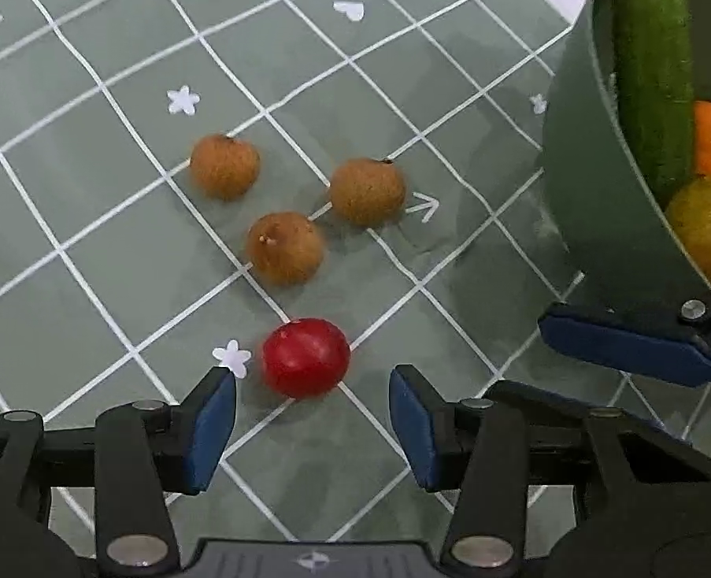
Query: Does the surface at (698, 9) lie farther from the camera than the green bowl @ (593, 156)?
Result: yes
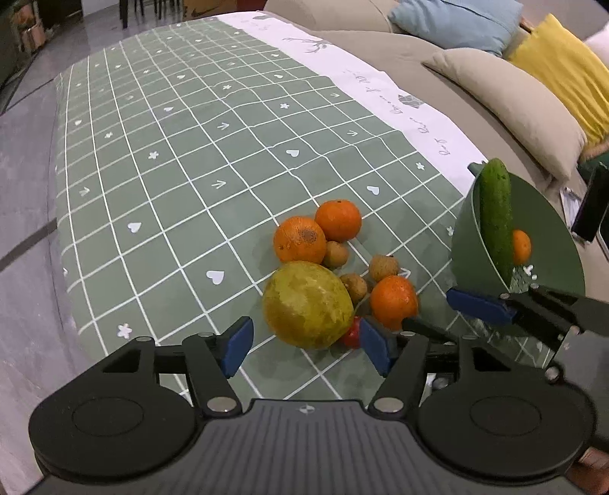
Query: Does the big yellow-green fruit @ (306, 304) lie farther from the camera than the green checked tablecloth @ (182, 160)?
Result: no
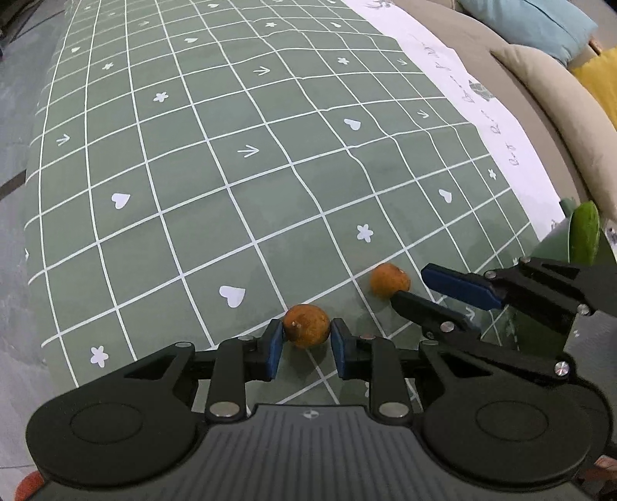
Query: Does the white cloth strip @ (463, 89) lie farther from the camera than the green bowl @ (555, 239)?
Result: yes
